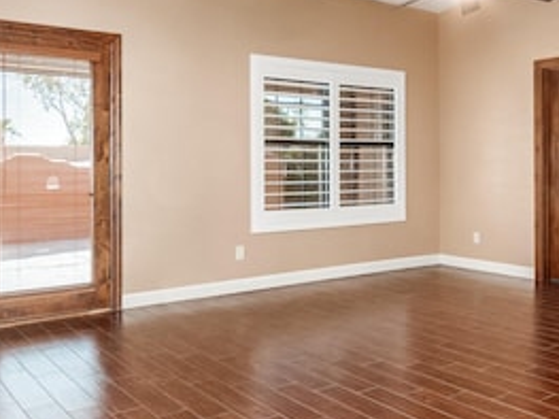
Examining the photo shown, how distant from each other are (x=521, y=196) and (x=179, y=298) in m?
3.58

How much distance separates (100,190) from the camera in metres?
5.23

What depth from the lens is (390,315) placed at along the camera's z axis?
5136 mm

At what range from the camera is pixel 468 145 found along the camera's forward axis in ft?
23.2

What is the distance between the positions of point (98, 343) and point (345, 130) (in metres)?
3.40

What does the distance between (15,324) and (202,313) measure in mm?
1382

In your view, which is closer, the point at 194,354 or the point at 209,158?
the point at 194,354

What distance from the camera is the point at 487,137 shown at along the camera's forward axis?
270 inches

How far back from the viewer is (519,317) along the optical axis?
197 inches

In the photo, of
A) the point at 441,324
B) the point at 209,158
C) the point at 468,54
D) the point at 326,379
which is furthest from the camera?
the point at 468,54

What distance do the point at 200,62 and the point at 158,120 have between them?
0.67 metres

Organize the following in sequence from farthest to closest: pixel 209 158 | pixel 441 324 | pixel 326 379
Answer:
pixel 209 158 → pixel 441 324 → pixel 326 379

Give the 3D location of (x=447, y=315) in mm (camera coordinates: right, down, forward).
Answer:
(1332, 822, 5106)

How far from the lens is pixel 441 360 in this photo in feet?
13.1

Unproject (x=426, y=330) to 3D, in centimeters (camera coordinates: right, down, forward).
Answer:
(107, 86, 468)

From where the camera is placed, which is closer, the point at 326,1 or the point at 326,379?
the point at 326,379

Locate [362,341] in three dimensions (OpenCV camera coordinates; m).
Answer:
(0.57, 0.88, 4.44)

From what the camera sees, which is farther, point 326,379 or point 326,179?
point 326,179

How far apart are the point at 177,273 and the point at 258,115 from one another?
1621 mm

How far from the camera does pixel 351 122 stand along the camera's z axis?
22.1ft

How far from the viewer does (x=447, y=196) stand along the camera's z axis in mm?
7349

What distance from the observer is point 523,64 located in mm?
6426

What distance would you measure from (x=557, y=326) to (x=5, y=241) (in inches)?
163
